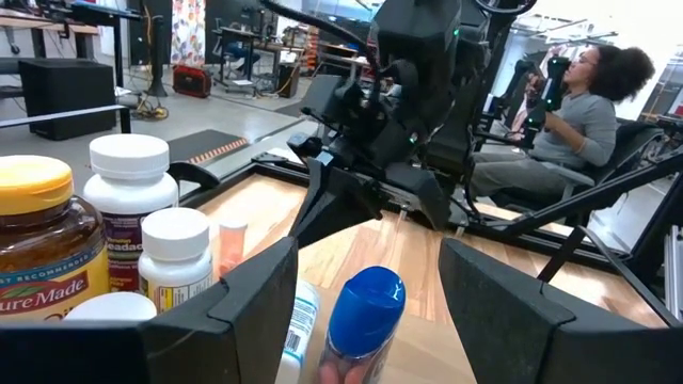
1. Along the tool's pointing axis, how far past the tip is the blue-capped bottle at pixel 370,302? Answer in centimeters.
about 7.4 cm
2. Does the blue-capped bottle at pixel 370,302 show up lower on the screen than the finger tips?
yes
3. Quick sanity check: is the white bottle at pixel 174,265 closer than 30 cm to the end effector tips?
yes
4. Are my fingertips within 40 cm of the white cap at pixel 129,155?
yes
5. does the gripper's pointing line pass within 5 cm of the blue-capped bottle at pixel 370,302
no
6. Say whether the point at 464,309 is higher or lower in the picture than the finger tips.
lower
